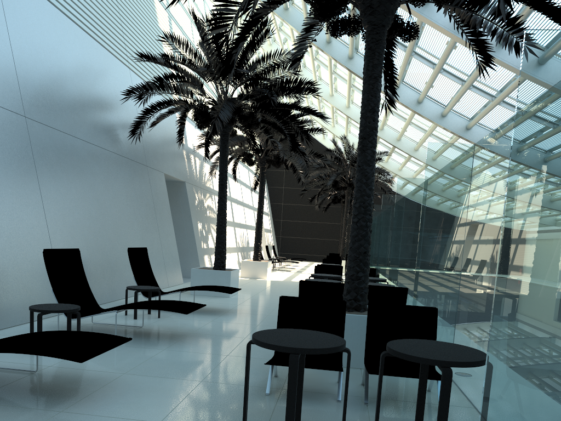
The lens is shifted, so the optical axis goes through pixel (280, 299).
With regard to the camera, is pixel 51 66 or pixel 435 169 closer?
pixel 435 169

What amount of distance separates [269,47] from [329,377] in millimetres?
21912

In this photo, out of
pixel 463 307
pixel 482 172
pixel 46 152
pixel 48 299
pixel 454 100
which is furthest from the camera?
pixel 454 100

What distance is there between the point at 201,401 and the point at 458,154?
12.5ft

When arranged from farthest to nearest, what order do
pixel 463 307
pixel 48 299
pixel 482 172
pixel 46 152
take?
pixel 46 152
pixel 48 299
pixel 463 307
pixel 482 172

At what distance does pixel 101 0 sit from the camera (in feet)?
37.5

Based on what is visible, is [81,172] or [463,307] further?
[81,172]

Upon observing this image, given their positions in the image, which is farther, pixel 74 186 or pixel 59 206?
pixel 74 186

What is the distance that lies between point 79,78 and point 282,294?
6.88m

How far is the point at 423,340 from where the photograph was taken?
3.65 meters

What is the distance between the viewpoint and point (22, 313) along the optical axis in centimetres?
708

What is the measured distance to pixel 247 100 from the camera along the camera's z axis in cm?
1251

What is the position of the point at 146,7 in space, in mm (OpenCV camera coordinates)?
(-4096, -8888, 14545)

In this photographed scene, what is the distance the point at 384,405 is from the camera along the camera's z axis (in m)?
4.45

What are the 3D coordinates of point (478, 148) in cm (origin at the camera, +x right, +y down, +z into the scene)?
(212, -162, 511)

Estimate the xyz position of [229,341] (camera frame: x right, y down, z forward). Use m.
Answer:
(-0.72, 0.60, 6.75)

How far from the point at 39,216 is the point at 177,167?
810 centimetres

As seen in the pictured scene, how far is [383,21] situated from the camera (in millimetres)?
5700

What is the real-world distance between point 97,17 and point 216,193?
9.22 meters

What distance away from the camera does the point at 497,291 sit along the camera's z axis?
2.69 meters

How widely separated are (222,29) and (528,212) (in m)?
3.81

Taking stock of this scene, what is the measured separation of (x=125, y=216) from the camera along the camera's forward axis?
11022 mm

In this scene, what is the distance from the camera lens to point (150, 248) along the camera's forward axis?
12224 mm
